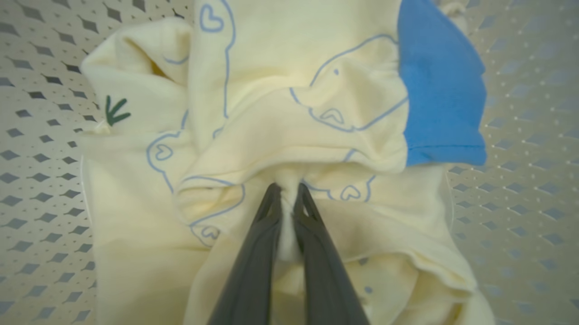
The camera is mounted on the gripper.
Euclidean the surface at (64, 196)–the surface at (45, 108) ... 52 mm
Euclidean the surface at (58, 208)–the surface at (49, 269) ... 32 mm
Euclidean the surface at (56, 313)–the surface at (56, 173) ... 72 mm
